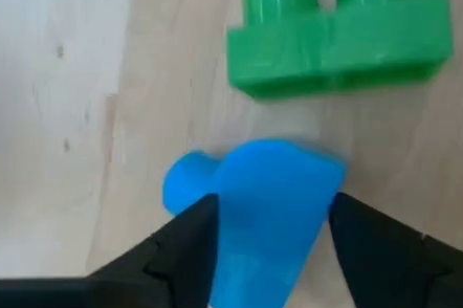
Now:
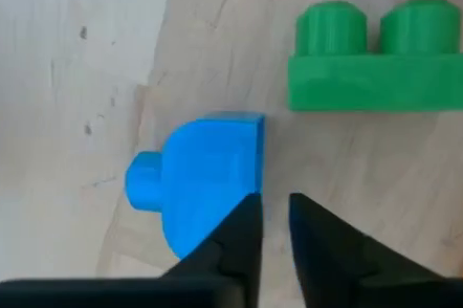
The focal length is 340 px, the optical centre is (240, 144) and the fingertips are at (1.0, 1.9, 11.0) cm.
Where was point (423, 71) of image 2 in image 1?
[381, 20]
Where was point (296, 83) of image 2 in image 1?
[242, 54]
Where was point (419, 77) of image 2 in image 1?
[377, 27]
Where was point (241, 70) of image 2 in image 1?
[202, 71]
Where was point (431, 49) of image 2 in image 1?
out of view
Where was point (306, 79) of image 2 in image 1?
[252, 48]
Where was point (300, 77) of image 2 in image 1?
[245, 47]
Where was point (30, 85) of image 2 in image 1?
[18, 107]
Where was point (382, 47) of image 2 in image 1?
[338, 6]
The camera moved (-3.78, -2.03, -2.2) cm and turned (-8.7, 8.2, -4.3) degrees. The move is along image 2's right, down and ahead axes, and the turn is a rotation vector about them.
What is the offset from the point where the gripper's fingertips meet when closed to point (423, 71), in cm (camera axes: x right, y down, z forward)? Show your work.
In image 1: (381, 20)
Lens distortion: small
Corrected for the turn = (381, 20) rotated by (8.7, -8.2, 4.3) degrees = (345, -25)
Parallax in y = -25 − 71 = -96 px
Pixels from centre = -25 − 144 = -169 px
Depth = (focal length × move down − pixels from centre × move ahead) / parallax = (340 × (-2.03) − (-169) × (-2.2)) / (-96) = (-690.2 − 371.8) / (-96) = -1062 / (-96) = 11.1 cm
Right of the camera = (x − centre x) × depth / focal length = (423 − 240) × 11.1 / 340 = 6.0 cm
Down from the camera = (y − centre y) × depth / focal length = (71 − 144) × 11.1 / 340 = -2.4 cm
From the fingertips = (right, down, depth) − fingertips = (6.0, -2.4, 11.1) − (1.0, 1.9, 11.0) = (5.0, -4.3, 0.1) cm
Would closing now pinch that exact spot? no
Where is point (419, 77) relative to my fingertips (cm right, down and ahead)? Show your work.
In image 1: (377, 27)
Lens distortion: small
Corrected for the turn = (377, 27) rotated by (8.7, -8.2, 4.3) degrees = (340, -18)
Parallax in y = -18 − 77 = -95 px
Pixels from centre = -18 − 144 = -162 px
Depth = (focal length × move down − pixels from centre × move ahead) / parallax = (340 × (-2.03) − (-162) × (-2.2)) / (-95) = (-690.2 − 356.4) / (-95) = -1046.6 / (-95) = 11.0 cm
Right of the camera = (x − centre x) × depth / focal length = (419 − 240) × 11.0 / 340 = 5.8 cm
Down from the camera = (y − centre y) × depth / focal length = (77 − 144) × 11.0 / 340 = -2.2 cm
From the fingertips = (right, down, depth) − fingertips = (5.8, -2.2, 11.0) − (1.0, 1.9, 11.0) = (4.8, -4.1, 0.0) cm
Would closing now pinch that exact spot? no
